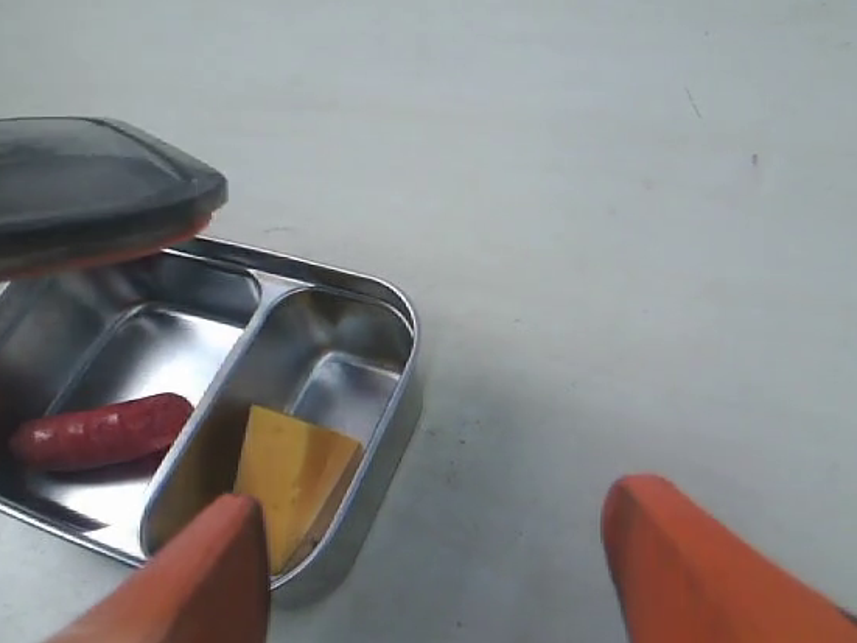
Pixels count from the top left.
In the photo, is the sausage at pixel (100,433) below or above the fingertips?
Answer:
The sausage at pixel (100,433) appears above the fingertips in the photo.
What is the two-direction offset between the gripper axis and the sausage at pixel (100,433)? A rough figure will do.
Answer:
You'd move 0.16 metres to the left and 0.10 metres down.
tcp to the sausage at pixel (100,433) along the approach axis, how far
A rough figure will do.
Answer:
I'd say 0.23 metres.
